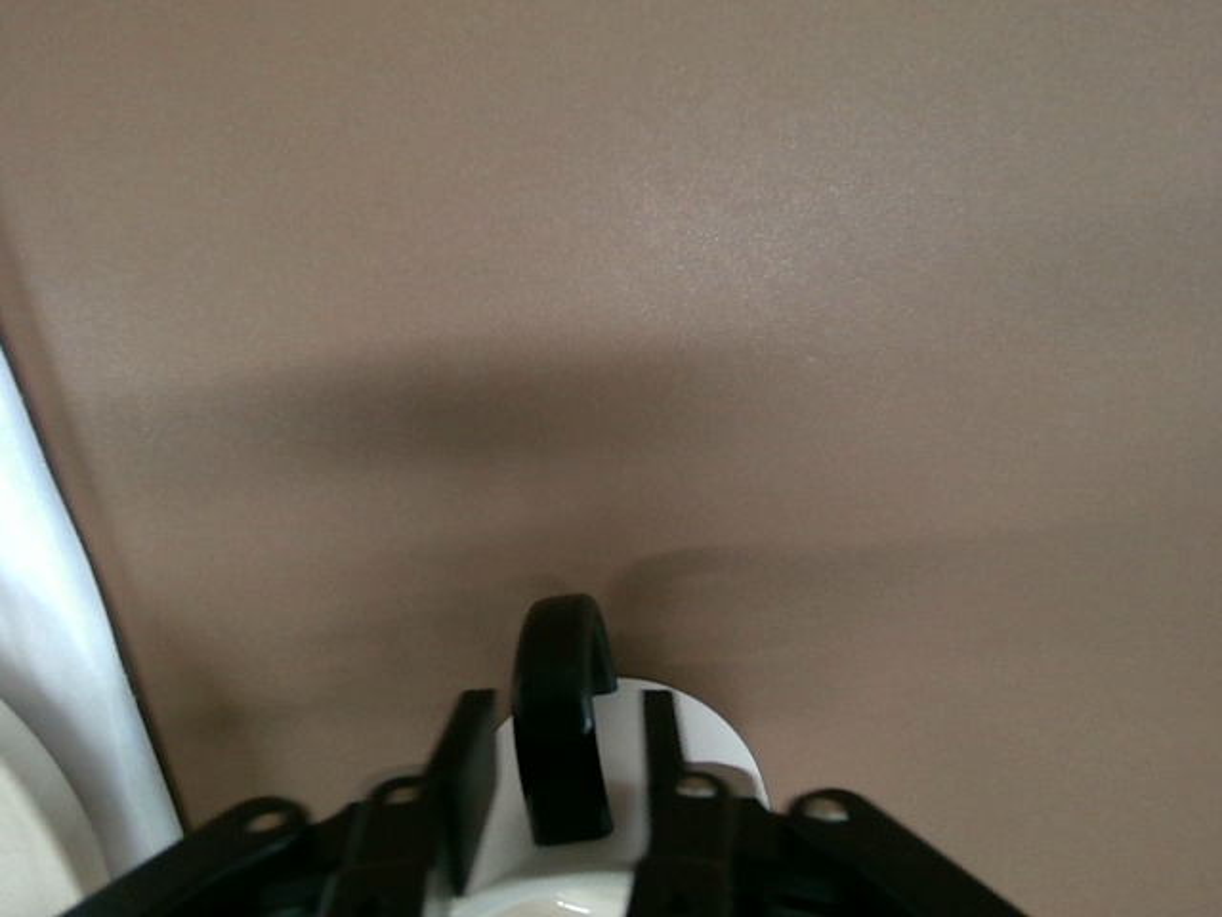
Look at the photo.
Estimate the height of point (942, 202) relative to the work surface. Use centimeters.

0.0

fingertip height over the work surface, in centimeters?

4.8

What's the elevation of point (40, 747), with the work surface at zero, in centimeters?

1.8

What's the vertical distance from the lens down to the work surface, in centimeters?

19.7

